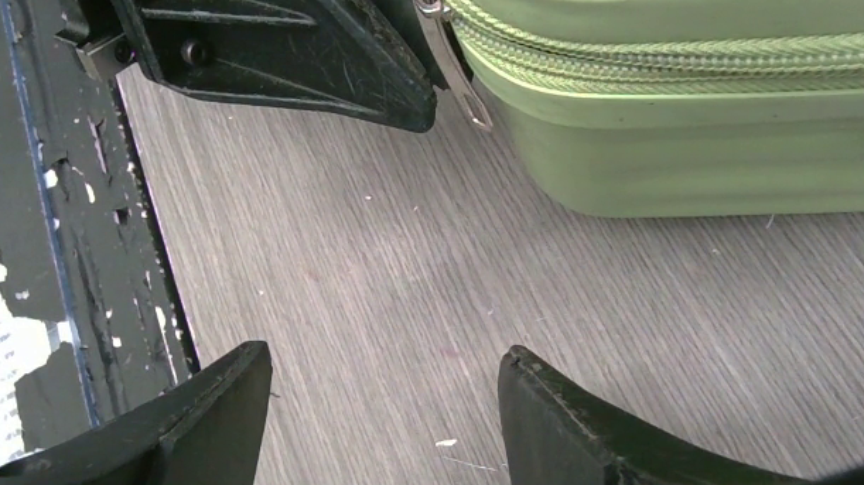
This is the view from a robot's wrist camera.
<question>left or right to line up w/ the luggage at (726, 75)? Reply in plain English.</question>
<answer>In this image, the luggage at (726, 75) sits on the gripper's right.</answer>
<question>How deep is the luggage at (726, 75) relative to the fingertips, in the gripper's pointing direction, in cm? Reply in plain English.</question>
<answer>Measured along the approach axis, the fingertips are short of the luggage at (726, 75) by 1.5 centimeters.</answer>
